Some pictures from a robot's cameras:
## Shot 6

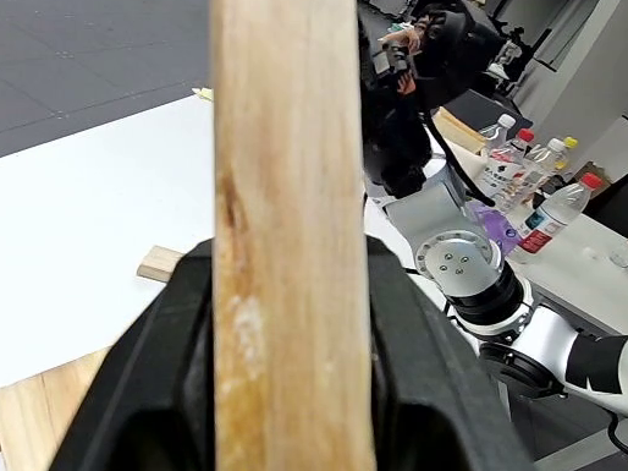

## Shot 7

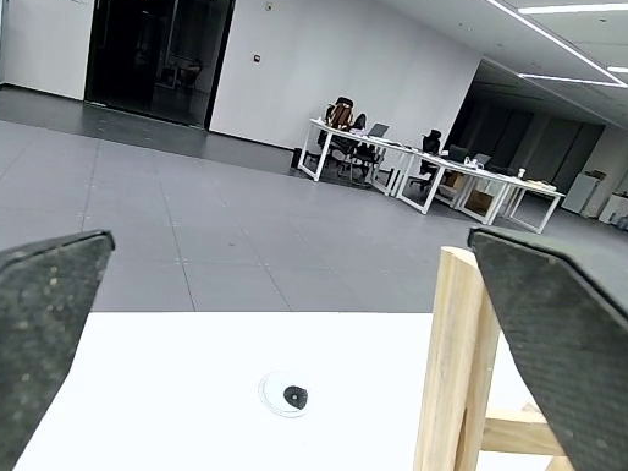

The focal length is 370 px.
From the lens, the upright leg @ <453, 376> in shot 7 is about 20.2 cm away.
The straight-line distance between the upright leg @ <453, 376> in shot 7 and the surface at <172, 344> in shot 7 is 32.6 cm.
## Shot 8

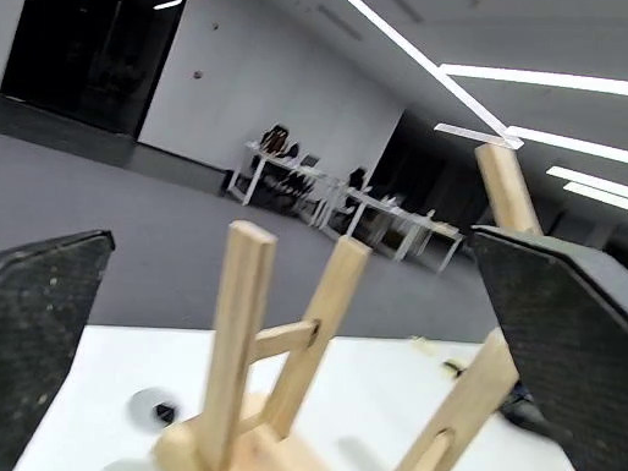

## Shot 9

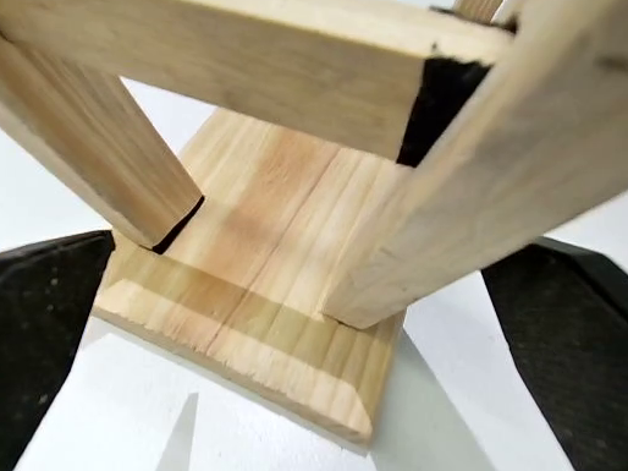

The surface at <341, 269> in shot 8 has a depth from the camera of 33.9 cm.
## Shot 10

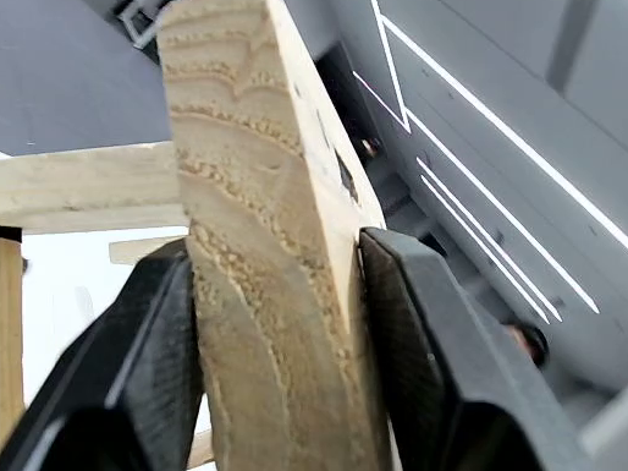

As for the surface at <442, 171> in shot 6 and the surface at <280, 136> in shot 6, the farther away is the surface at <442, 171> in shot 6.
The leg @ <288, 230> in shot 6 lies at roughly 6.1 cm from the camera.
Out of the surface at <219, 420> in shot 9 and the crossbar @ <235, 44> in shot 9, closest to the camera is the crossbar @ <235, 44> in shot 9.
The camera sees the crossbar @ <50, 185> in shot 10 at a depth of 12.6 cm.
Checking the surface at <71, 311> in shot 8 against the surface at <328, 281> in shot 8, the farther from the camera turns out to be the surface at <328, 281> in shot 8.
